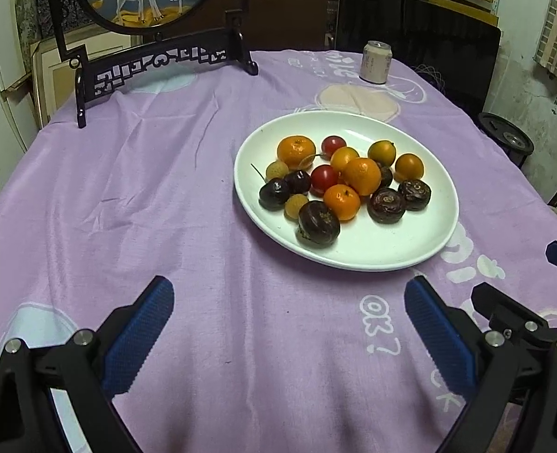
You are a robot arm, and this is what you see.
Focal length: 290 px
So how far away from us is point <509, 35> in this picture? 94.3cm
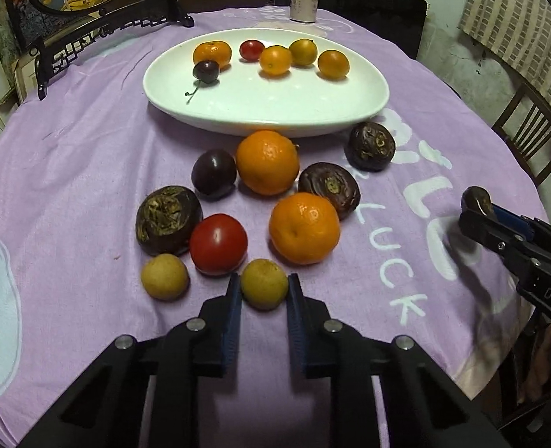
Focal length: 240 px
So how far away from us is point <283, 86> in this picture? 22.1cm
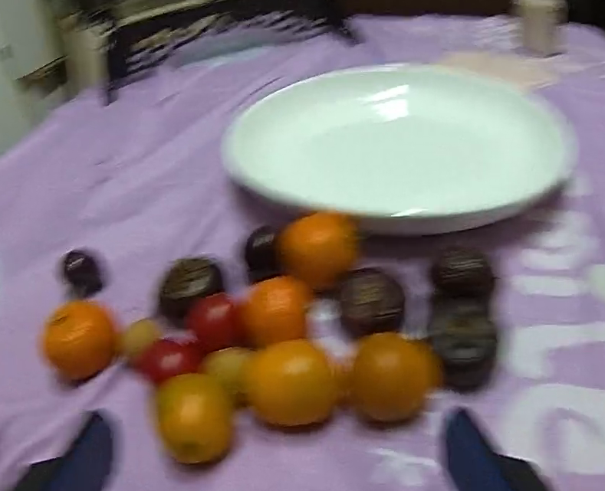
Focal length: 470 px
So how far away from us is point <277, 306> in this picture? 20.8cm
